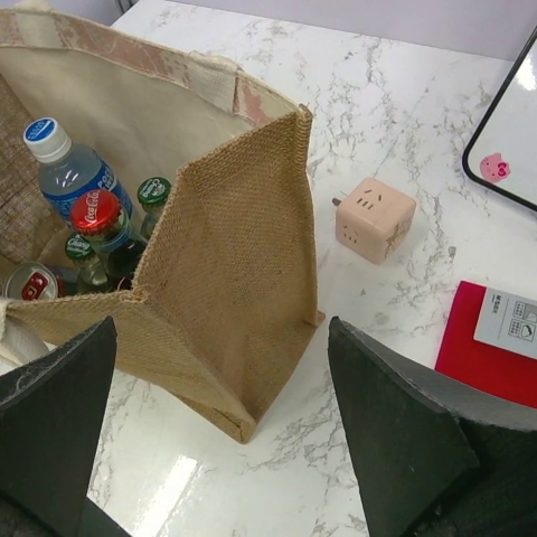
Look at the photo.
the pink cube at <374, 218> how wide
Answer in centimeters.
Roughly 7.4cm.

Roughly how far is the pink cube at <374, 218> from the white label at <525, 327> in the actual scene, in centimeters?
Roughly 16.0cm.

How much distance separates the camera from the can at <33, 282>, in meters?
Roughly 0.355m.

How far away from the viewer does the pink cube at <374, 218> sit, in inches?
Roughly 16.3in.

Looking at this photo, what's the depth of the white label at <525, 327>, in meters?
Roughly 0.379m.

